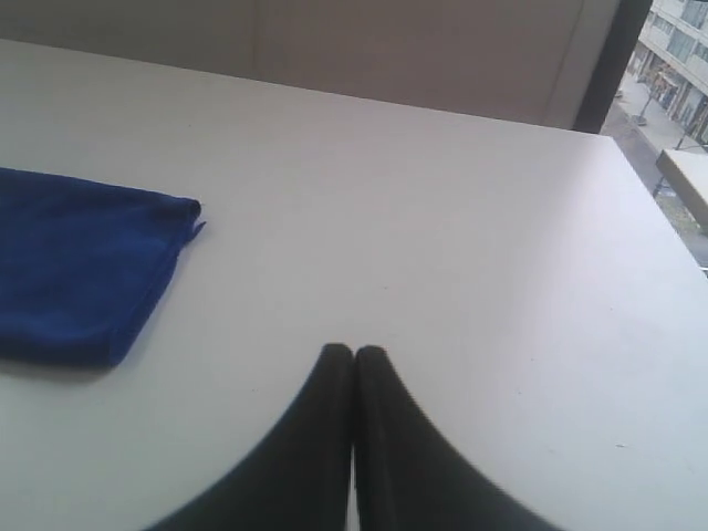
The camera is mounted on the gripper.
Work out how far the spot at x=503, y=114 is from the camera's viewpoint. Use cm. Approx. 84cm
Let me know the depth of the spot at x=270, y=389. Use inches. Approx. 12in
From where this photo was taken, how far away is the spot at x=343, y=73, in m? Approx. 0.80m
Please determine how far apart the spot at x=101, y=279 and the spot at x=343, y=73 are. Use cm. Approx. 55cm
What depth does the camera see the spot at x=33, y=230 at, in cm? Approx. 38cm
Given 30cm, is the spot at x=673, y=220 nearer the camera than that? Nope
